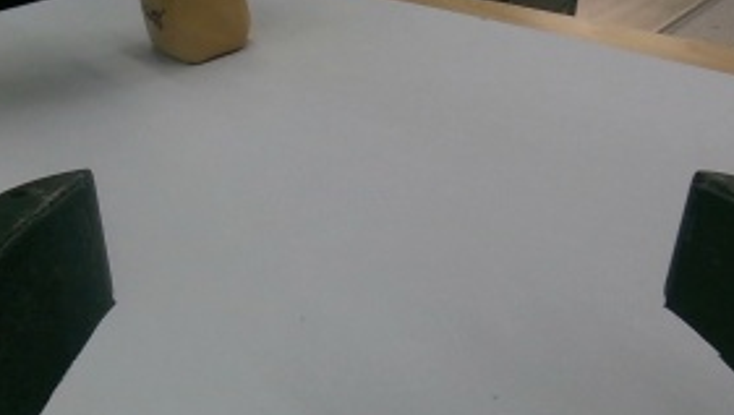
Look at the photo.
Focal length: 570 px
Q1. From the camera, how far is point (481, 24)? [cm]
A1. 44.7 centimetres.

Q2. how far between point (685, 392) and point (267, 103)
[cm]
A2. 27.0 centimetres.

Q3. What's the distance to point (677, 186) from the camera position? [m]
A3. 0.262 metres.

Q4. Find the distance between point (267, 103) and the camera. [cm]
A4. 35.5 centimetres.

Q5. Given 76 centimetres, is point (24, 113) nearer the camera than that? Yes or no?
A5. Yes.

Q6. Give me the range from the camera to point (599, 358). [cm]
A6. 18.8 centimetres.

